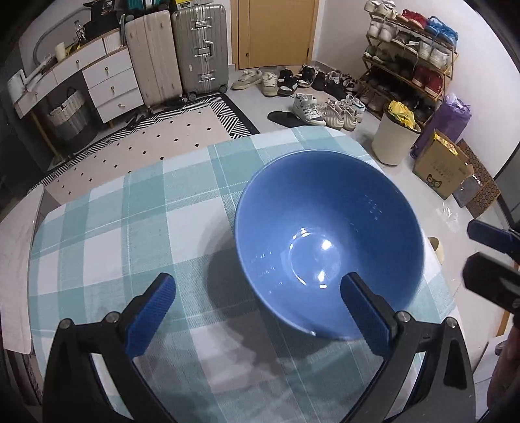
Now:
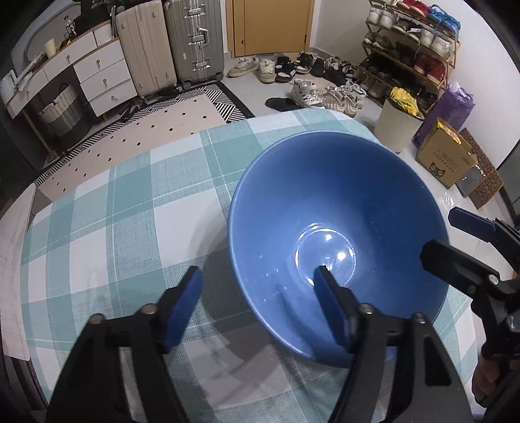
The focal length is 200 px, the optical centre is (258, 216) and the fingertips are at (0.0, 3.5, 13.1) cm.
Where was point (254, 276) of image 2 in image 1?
[258, 272]
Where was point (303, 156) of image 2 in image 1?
[299, 171]
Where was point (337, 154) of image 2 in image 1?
[330, 170]
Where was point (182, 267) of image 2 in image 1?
[191, 264]
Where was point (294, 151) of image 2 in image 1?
[292, 166]
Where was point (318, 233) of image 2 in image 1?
[309, 236]
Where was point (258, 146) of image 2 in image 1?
[259, 161]
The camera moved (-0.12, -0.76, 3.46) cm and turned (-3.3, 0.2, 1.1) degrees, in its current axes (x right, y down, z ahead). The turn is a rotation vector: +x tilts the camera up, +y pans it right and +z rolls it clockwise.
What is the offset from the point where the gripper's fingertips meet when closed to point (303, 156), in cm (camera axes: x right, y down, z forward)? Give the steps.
Match in image 1: (299, 171)
Lens distortion: small
Corrected for the turn = (299, 171) rotated by (3.3, -0.2, -1.1) degrees = (298, 158)
Parallax in x = 298 - 303 = -5 px, too small to triangulate
Depth ≈ 15.0 cm
Right of the camera ≈ 3.5 cm
Down from the camera ≈ -4.7 cm
Offset = (right, down, depth) - fingertips = (3.5, -4.7, 15.0) - (0.0, 3.5, 13.1) = (3.5, -8.2, 1.9) cm
Between the fingers? no
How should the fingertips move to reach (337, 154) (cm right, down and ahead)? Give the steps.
Match in image 1: (330, 170)
Lens distortion: too large to triangulate
Depth ≈ 15.5 cm
Right of the camera ≈ 6.8 cm
Down from the camera ≈ -5.3 cm
Offset = (right, down, depth) - fingertips = (6.8, -5.3, 15.5) - (0.0, 3.5, 13.1) = (6.8, -8.8, 2.4) cm
Between the fingers? no
